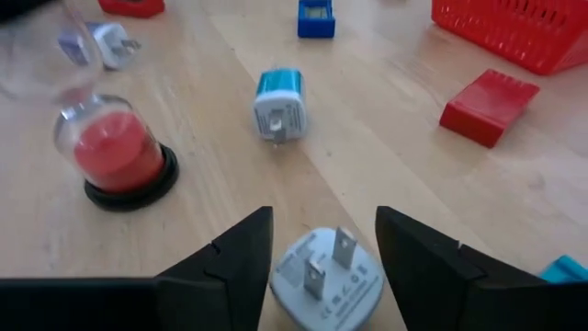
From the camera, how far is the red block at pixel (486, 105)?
Around 17.8 centimeters
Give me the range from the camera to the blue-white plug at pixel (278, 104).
Around 16.3 centimeters
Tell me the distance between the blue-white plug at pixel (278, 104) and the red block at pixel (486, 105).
Around 12.6 centimeters
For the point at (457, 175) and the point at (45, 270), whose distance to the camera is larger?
The point at (457, 175)
